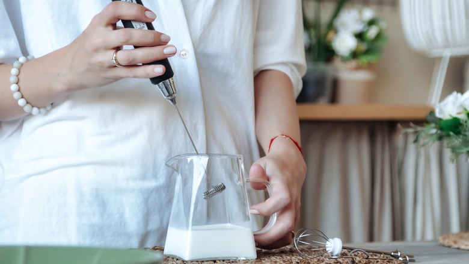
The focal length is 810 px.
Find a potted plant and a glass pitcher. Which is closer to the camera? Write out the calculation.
Potted plant: at (356, 53), depth ≈ 239.6 cm
Glass pitcher: at (211, 212), depth ≈ 89.4 cm
Compare the depths: 89.4 < 239.6
Closer to the camera: glass pitcher
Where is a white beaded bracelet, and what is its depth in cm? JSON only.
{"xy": [18, 93], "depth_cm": 101.5}
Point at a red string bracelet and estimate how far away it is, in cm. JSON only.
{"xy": [286, 137], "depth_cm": 112.1}
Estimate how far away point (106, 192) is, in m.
1.042
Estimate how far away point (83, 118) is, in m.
1.053
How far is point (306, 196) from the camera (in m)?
2.211
